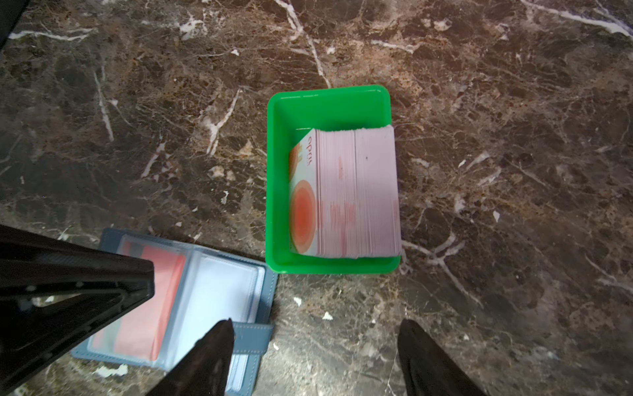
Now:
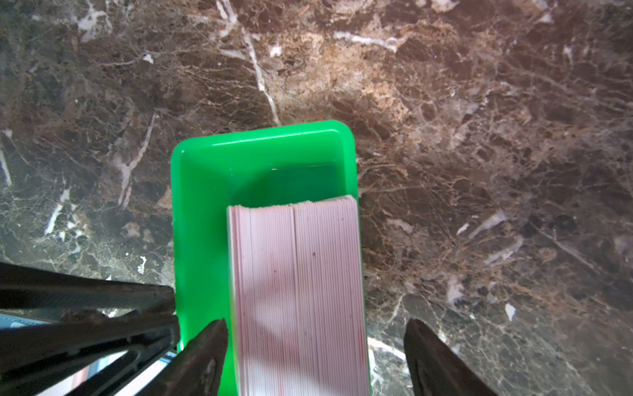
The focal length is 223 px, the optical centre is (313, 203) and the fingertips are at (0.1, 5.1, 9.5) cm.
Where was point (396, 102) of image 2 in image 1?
[414, 84]
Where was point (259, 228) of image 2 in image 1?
[332, 143]
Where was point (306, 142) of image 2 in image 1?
[358, 99]
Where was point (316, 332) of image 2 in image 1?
[367, 205]
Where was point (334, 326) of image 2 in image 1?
[379, 201]
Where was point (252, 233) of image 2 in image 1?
[327, 146]
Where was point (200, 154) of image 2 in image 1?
[286, 104]
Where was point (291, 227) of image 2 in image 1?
[353, 142]
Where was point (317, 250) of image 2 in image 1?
[369, 156]
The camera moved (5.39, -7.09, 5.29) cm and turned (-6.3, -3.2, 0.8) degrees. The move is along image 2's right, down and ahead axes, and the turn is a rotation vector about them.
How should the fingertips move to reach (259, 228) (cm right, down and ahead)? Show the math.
Same point in image 1: (332, 143)
Lens distortion: small, but non-square pixels can throw off triangulation
Depth ≈ 10.1 cm
Right of the camera = (x − centre x) × depth ÷ focal length = (259 − 313) × 10.1 ÷ 223 = -2.4 cm
Down from the camera = (y − centre y) × depth ÷ focal length = (228 − 203) × 10.1 ÷ 223 = 1.1 cm
From the fingertips = (right, down, depth) − fingertips = (-2.4, 1.1, 10.1) − (0.1, 5.1, 9.5) = (-2.5, -4.0, 0.6) cm
Would the fingertips close on that exact spot? no
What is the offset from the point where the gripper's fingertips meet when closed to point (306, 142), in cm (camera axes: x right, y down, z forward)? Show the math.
Same point in image 1: (358, 99)
Lens distortion: small, but non-square pixels can throw off triangulation
Depth ≈ 11.3 cm
Right of the camera ≈ -0.4 cm
Down from the camera ≈ -2.9 cm
From the fingertips = (right, down, depth) − fingertips = (-0.4, -2.9, 11.3) − (0.1, 5.1, 9.5) = (-0.5, -8.0, 1.8) cm
Would the fingertips close on that exact spot? no
